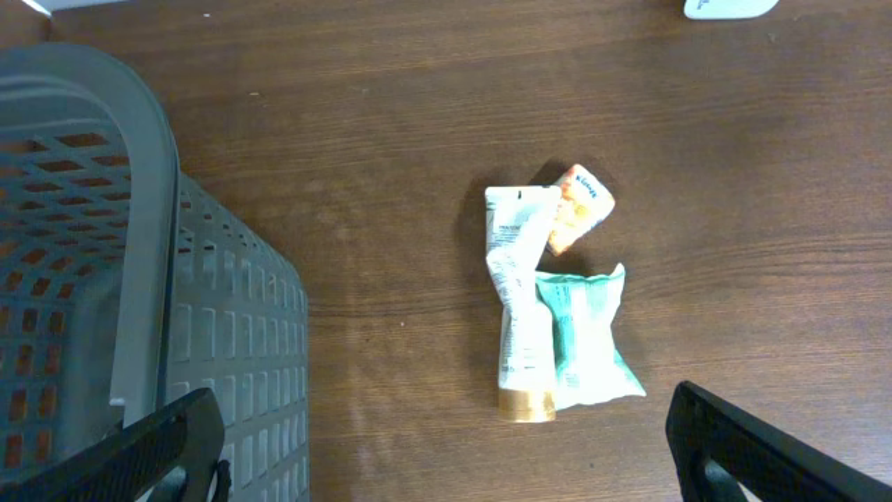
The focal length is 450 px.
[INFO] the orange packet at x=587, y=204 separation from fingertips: 357 millimetres
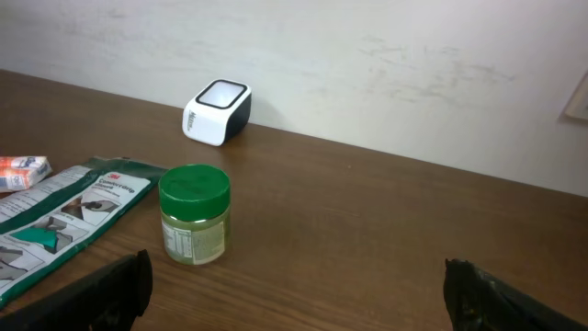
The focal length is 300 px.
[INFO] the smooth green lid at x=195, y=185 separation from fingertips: 206 millimetres
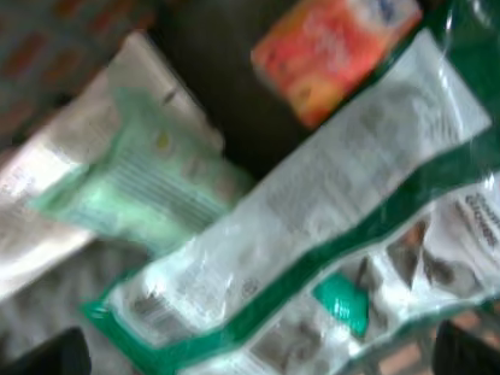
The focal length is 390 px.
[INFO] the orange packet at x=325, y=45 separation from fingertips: 147 millimetres
